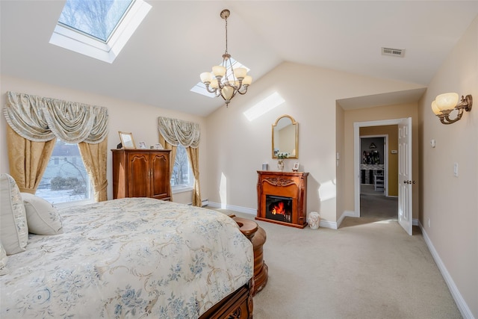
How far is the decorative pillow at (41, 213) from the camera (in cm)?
142.7
